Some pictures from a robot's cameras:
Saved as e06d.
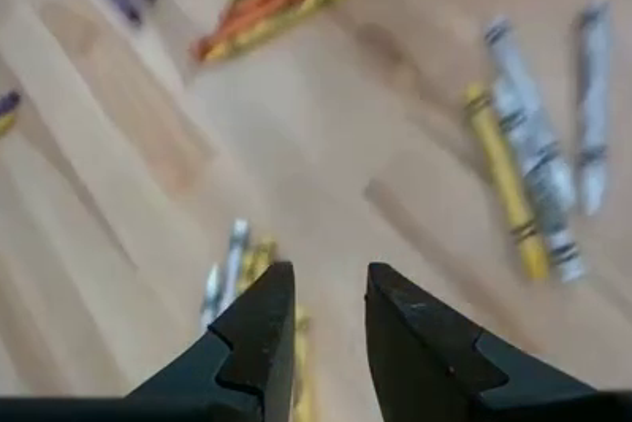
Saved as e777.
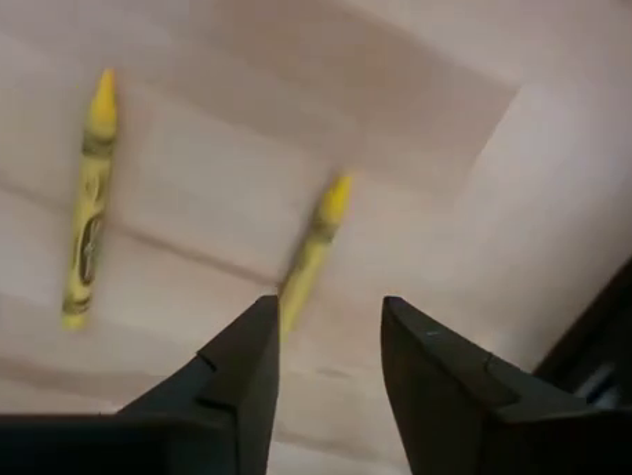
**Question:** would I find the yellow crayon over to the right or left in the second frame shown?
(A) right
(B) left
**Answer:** (B) left

